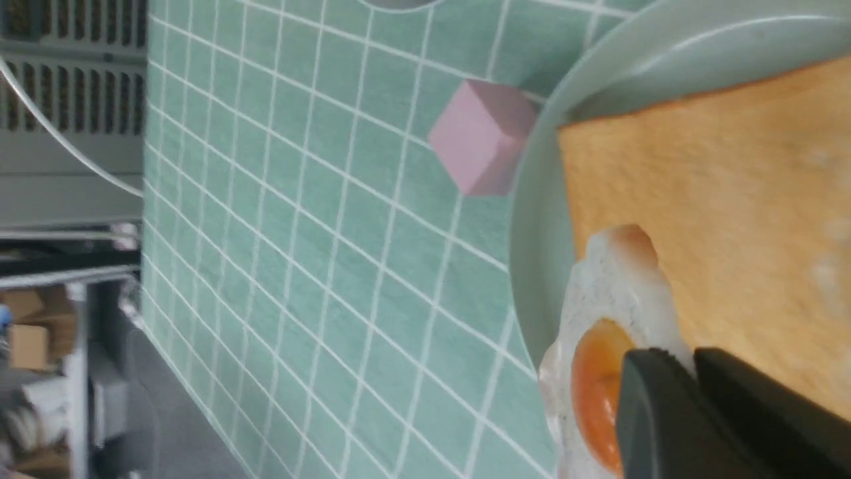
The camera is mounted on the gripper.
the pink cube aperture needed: 0.039 m
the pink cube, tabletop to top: 0.043 m
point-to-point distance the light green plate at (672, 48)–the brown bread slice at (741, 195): 0.063 m
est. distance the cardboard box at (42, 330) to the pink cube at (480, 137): 2.567 m
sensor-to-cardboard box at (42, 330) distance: 2.290 m
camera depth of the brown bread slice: 0.190 m
